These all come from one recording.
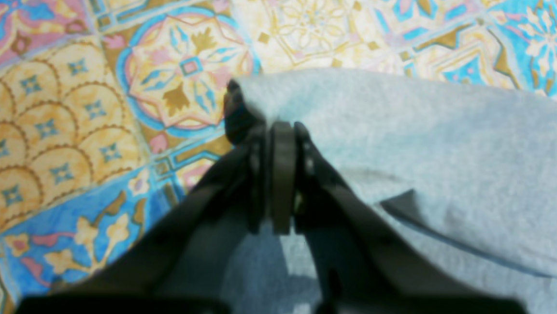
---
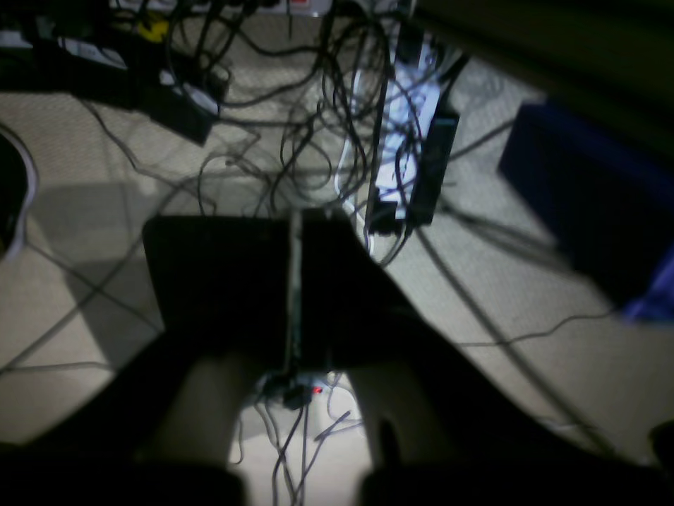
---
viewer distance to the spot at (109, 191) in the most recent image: 75.8 centimeters
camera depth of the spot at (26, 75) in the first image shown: 15.8 centimeters
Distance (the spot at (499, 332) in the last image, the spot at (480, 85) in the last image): 63.9 centimeters
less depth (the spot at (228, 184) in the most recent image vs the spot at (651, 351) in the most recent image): the spot at (228, 184) in the most recent image
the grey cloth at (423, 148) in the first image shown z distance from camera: 16.4 centimeters
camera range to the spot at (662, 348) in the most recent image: 109.2 centimeters
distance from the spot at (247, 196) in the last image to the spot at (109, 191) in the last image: 28.5 centimeters
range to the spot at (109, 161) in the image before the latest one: 15.7 centimeters
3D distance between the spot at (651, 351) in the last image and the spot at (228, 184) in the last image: 120.3 centimeters
